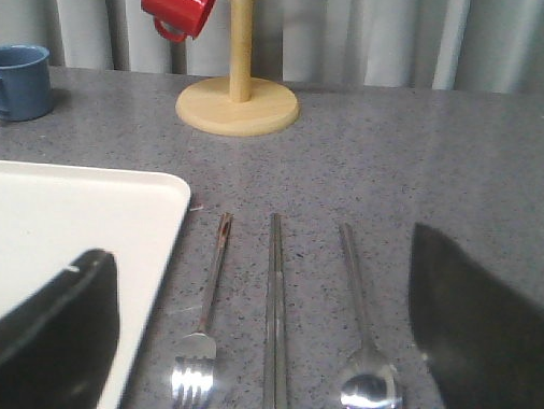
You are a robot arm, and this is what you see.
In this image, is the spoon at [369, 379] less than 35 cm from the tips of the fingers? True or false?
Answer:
true
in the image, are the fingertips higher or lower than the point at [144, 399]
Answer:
higher
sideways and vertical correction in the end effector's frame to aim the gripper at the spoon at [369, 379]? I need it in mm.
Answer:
right 63 mm; down 175 mm
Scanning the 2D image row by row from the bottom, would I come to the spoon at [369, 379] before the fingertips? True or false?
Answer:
true
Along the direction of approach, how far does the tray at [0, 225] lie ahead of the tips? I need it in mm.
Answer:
278 mm
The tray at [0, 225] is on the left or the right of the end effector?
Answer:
left
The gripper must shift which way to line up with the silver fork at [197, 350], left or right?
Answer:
left
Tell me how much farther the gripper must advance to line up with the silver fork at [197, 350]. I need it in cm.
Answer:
16.0 cm
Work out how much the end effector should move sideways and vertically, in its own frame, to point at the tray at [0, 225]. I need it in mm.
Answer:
left 212 mm; down 145 mm
